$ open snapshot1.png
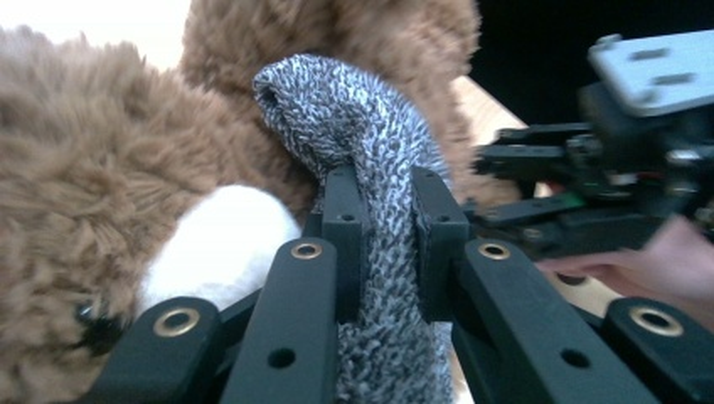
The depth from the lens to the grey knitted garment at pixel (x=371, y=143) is 0.101m.
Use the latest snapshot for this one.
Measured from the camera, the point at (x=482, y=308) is 0.066m away.
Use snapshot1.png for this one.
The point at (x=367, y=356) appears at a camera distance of 0.087m.
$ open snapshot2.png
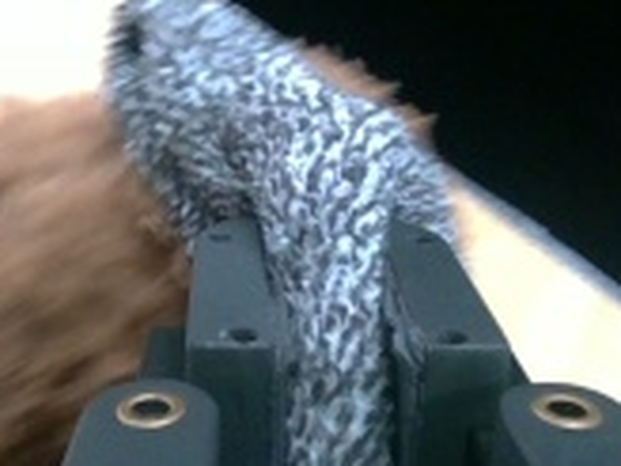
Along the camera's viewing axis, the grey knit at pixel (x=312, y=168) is 0.102m out.
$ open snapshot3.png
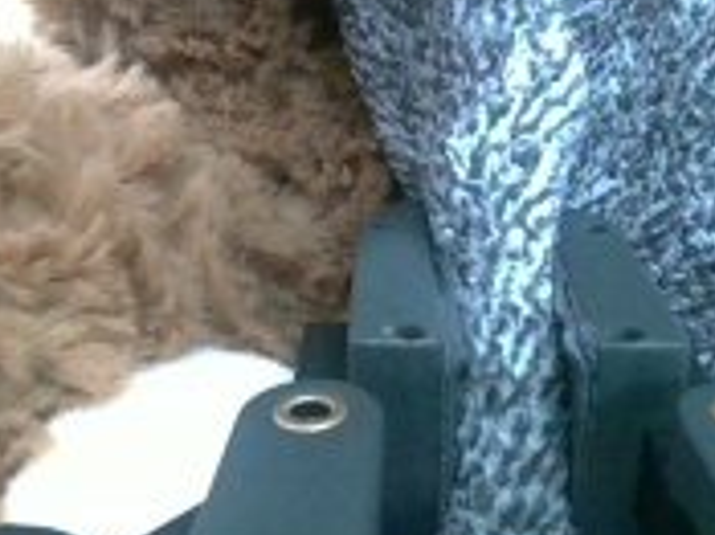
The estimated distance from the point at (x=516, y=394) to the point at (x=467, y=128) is 0.031m.
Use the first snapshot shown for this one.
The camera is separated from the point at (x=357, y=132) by 0.105m.
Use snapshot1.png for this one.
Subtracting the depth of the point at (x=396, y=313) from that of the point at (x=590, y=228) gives 0.078m.
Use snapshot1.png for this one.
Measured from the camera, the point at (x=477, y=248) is 0.078m away.
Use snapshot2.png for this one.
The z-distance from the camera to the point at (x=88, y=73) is 0.418m.
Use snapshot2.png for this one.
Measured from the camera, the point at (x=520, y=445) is 0.071m away.
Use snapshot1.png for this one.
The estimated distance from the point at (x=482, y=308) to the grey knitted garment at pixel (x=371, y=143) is 0.053m.
